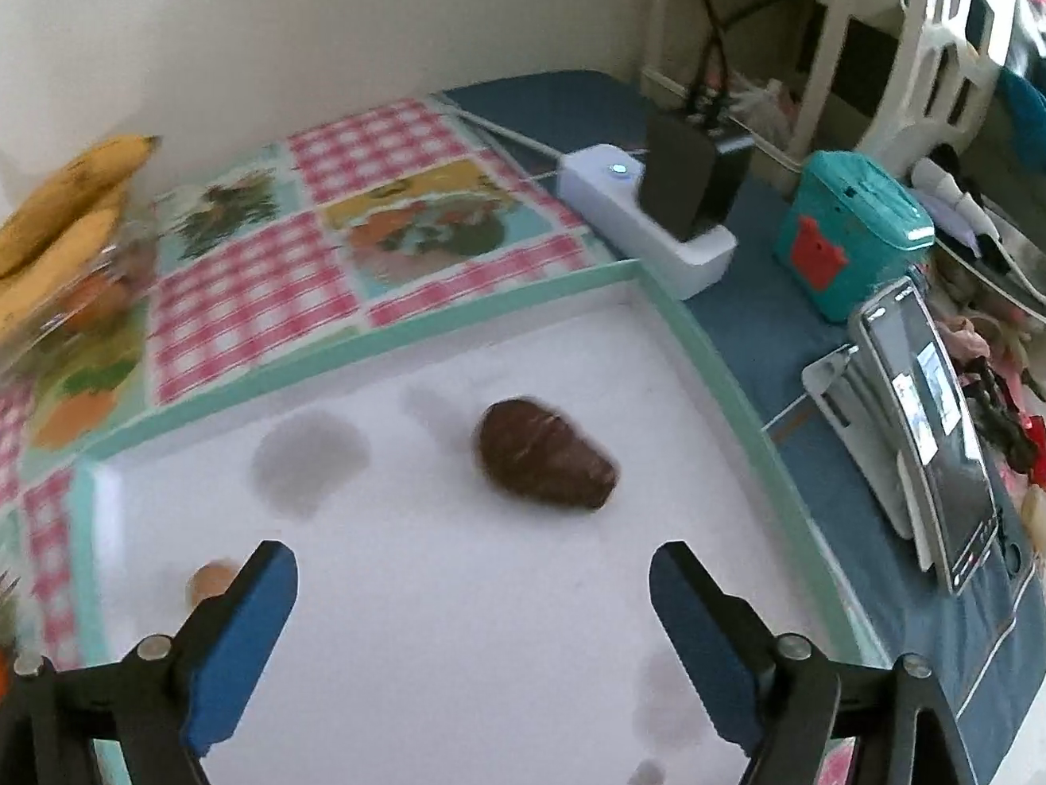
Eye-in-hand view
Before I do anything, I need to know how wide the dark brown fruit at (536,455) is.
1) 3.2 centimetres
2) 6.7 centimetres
1)
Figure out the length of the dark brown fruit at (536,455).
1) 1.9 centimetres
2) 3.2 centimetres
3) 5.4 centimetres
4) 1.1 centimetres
3)
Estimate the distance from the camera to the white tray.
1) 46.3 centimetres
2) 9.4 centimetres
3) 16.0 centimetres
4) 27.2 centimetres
3)
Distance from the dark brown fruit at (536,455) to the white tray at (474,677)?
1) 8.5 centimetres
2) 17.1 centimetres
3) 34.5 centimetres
1)
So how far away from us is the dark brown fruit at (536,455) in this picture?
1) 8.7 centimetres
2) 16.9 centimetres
2)
